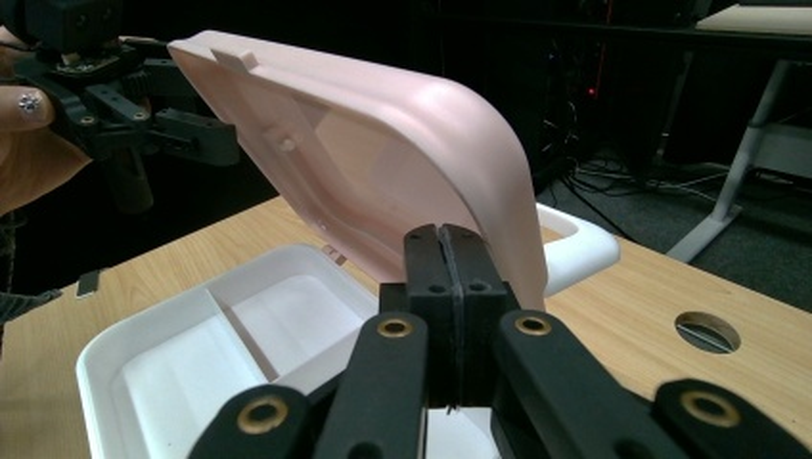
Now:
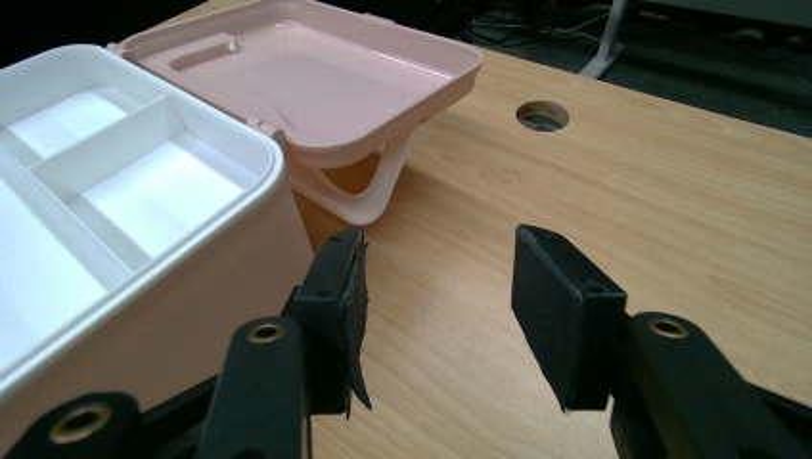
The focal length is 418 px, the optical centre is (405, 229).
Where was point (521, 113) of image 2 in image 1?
[679, 322]
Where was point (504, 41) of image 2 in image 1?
[608, 189]
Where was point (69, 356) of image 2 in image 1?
out of view
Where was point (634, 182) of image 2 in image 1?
out of view
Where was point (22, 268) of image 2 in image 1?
out of view
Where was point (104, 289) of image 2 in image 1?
out of view
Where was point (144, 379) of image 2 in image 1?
out of view
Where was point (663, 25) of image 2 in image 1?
[787, 189]
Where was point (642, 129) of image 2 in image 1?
out of view
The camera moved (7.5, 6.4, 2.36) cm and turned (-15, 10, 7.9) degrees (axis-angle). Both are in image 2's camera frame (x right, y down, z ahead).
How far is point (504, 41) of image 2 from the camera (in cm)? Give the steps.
Match in image 1: (608, 189)
Lens distortion: small
Without the rotation = (608, 189) rotated by (15, -10, -7.9) degrees = (520, 56)
Disparity in x = 520 - 504 = 16 px
Pixels from centre = 520 - 405 = 115 px
Depth = (focal length × move right - pixels from centre × move ahead) / disparity = (418 × 7.5 - 115 × 2.36) / 16 = (3135 - 271.4) / 16 = 2863.6 / 16 = 179.0 cm
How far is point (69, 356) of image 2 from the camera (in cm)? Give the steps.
Match in image 1: out of view, so can't triangulate
Depth ≈ 13.6 cm
